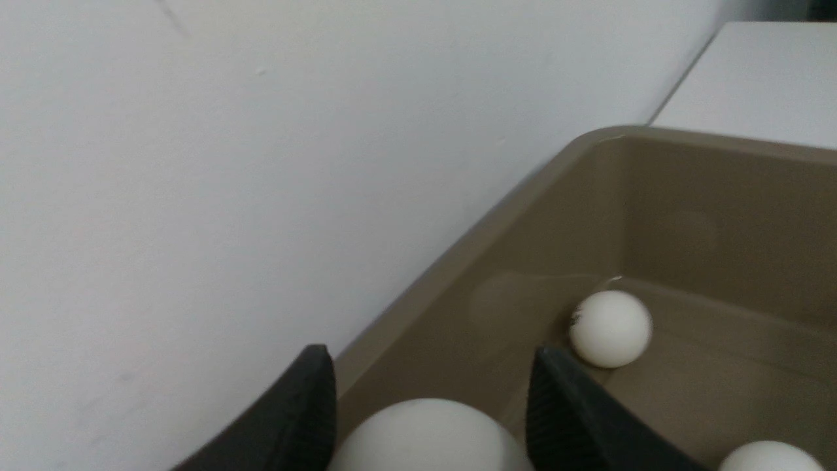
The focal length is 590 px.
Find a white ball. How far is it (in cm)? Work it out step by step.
Position in the image: (611, 318)
Edges: (571, 322), (650, 335)
Size in the image = √((650 - 571)² + (335 - 322)²) = 80 px
Actual size ≈ 3.8 cm
Distance from the camera = focal length × actual size / size in the image = 590 × 3.8 / 80 = 28.0 cm
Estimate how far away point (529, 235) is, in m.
0.295
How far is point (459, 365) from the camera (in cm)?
26.3
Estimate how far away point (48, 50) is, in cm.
12.3
